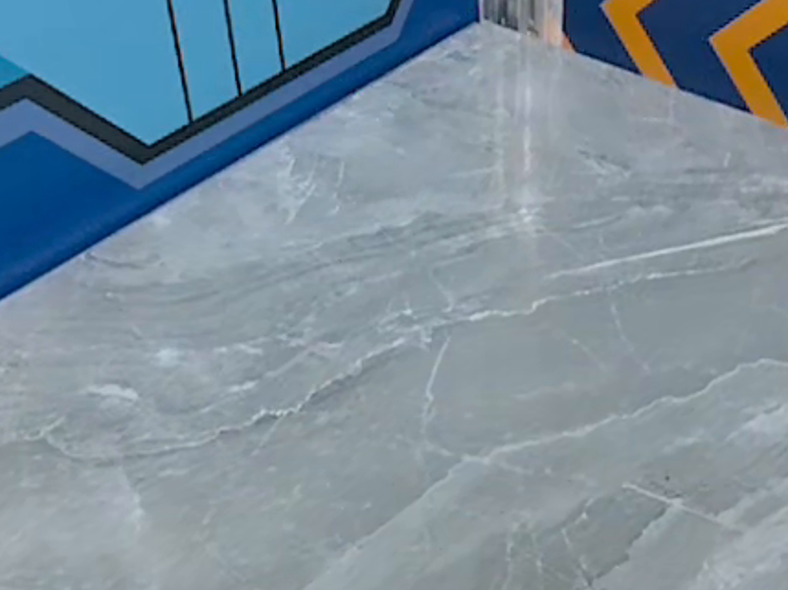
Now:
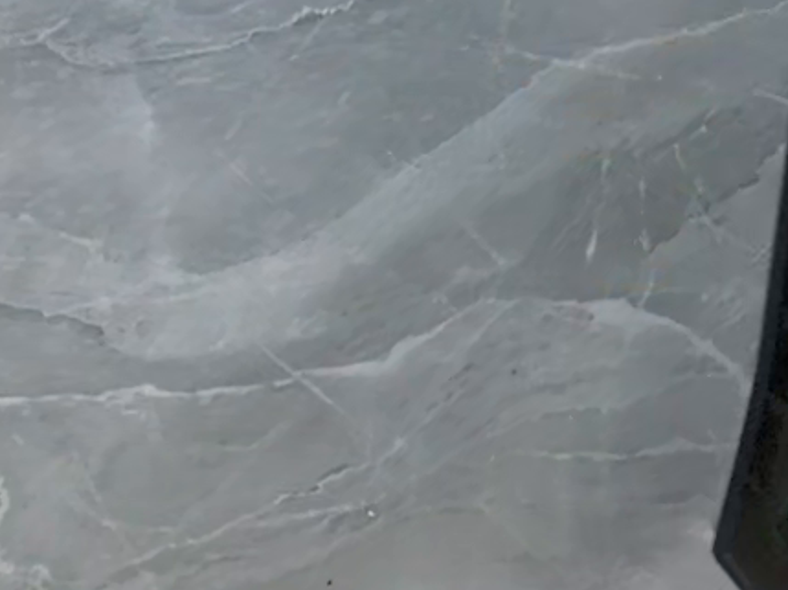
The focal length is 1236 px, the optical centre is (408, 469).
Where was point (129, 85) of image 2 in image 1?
[119, 476]
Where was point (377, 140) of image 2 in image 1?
[326, 525]
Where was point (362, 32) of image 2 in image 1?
[310, 431]
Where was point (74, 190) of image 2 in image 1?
[77, 569]
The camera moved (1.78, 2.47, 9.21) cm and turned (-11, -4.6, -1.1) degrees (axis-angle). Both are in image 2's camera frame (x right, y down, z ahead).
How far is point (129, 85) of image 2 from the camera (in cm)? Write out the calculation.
Same point in image 1: (119, 476)
Lens distortion: small, but non-square pixels can throw off triangulation
Depth ≈ 42.6 cm
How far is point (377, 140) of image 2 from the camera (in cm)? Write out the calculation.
Same point in image 1: (326, 525)
Lens distortion: small, but non-square pixels can throw off triangulation
Depth ≈ 39.6 cm
